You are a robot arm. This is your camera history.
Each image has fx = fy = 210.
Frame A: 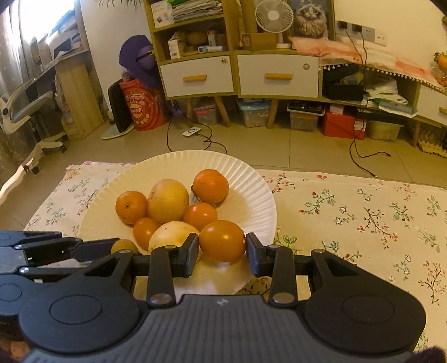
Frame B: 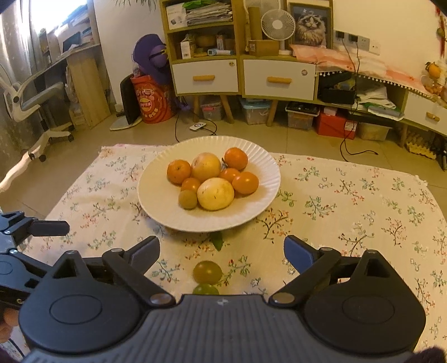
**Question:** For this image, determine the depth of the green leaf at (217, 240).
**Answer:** The depth is 263 millimetres.

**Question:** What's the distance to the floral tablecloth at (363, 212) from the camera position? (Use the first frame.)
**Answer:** About 202 millimetres.

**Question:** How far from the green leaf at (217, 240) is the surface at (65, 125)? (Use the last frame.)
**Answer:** About 1976 millimetres apart.

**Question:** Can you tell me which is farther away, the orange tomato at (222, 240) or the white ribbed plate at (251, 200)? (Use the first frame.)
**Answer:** The white ribbed plate.

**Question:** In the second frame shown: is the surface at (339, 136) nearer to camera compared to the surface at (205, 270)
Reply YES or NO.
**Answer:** NO

